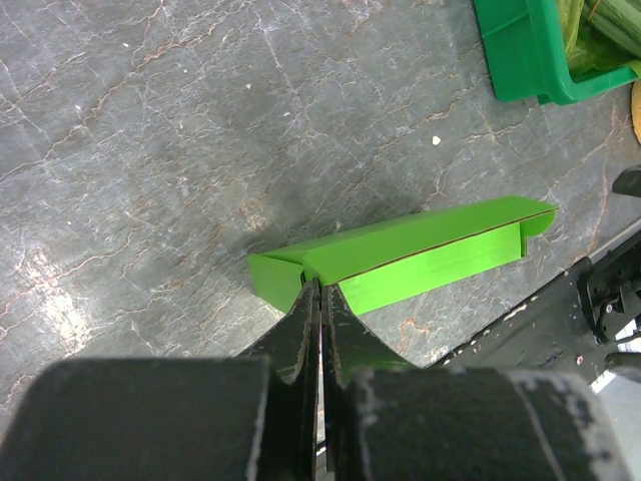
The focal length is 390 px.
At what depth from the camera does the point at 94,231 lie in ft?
0.63

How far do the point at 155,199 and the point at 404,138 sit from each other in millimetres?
163

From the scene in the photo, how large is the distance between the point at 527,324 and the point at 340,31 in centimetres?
27.0

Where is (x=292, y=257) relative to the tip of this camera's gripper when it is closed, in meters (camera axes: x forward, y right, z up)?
(0.016, -0.012, 0.013)

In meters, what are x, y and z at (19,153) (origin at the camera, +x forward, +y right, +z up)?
(0.177, -0.140, 0.040)

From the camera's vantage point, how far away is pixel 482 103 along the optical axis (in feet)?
0.97

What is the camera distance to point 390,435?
0.03m

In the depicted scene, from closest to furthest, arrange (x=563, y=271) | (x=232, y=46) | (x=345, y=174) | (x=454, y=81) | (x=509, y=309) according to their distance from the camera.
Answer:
(x=232, y=46) < (x=345, y=174) < (x=454, y=81) < (x=509, y=309) < (x=563, y=271)

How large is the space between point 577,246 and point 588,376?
123 mm

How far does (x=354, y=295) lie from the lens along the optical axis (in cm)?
16.0

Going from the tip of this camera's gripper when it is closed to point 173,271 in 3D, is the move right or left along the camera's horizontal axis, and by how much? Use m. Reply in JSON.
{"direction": "left", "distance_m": 0.079}

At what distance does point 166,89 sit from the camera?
202 mm

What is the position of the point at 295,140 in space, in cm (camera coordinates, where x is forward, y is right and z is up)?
(23.4, -1.8, 6.0)

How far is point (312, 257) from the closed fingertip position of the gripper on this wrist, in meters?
0.01

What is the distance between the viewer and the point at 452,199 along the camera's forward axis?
0.945ft

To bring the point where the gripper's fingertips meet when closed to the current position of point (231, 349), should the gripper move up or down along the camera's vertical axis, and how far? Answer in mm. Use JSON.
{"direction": "down", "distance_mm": 42}

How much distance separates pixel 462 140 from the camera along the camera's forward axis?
0.29 metres

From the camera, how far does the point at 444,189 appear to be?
284mm

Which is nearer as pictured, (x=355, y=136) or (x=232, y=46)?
(x=232, y=46)

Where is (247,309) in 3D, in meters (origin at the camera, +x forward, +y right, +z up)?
(0.226, -0.045, -0.039)

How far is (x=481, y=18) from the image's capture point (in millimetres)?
283

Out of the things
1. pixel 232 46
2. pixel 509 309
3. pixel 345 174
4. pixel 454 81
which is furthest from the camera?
pixel 509 309

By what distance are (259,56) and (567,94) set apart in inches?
7.55

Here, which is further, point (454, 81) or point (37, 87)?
point (454, 81)

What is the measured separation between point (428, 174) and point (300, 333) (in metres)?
0.21

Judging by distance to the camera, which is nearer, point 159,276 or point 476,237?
point 476,237

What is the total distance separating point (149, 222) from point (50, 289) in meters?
0.05
